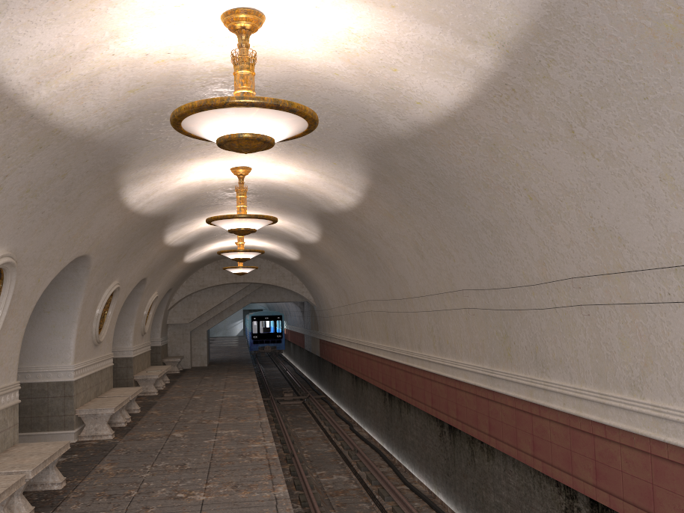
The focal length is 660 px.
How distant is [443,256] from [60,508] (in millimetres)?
5191

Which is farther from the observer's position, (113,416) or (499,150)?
(113,416)

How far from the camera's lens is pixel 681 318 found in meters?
4.36

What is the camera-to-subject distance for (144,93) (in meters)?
5.66

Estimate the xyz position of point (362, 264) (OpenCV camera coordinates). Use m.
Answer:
(0.40, 0.15, 12.91)

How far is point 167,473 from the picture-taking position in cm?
817

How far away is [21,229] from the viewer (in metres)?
6.50

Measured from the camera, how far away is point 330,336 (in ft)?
70.2

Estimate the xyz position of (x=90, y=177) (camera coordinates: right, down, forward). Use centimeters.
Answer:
(-267, -84, 701)

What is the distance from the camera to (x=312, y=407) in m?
20.3

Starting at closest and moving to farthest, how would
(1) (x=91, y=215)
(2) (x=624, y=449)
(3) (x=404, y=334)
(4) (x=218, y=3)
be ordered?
(4) (x=218, y=3) → (2) (x=624, y=449) → (1) (x=91, y=215) → (3) (x=404, y=334)

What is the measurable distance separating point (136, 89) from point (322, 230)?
7.75 m

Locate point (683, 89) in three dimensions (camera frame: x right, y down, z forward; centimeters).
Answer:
(174, -85, 343)

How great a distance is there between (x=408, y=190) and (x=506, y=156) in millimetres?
2381

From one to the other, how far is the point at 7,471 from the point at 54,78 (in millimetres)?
3929

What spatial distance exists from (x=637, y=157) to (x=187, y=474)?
6388mm

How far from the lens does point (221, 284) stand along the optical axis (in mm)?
23465

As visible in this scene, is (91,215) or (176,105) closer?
(176,105)

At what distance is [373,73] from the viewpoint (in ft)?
17.5

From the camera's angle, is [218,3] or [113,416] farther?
[113,416]

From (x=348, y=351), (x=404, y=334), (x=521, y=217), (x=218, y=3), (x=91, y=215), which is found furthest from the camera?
(x=348, y=351)

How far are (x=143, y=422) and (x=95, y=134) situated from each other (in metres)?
7.59

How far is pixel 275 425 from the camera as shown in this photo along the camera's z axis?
17.5 meters
